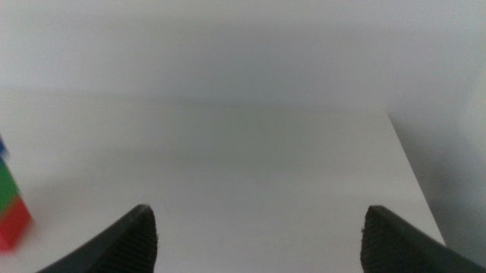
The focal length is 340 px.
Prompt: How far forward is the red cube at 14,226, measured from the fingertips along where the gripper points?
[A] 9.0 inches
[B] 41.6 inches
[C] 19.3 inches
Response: A

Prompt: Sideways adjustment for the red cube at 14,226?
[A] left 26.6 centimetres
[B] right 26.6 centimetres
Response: A

